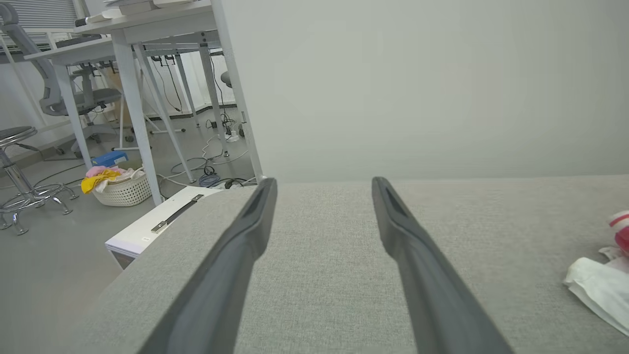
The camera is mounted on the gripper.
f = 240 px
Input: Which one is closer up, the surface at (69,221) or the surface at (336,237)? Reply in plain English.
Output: The surface at (336,237) is nearer the lens.
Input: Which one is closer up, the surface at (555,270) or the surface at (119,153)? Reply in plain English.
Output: The surface at (555,270) is nearer the lens.
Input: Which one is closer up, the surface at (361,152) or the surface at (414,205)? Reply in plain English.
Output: The surface at (414,205) is nearer the lens.
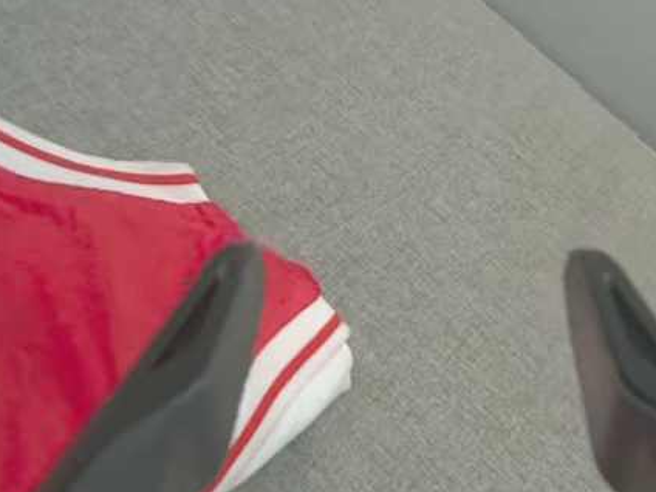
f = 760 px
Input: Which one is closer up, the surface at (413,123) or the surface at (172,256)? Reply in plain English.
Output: The surface at (172,256) is nearer the lens.
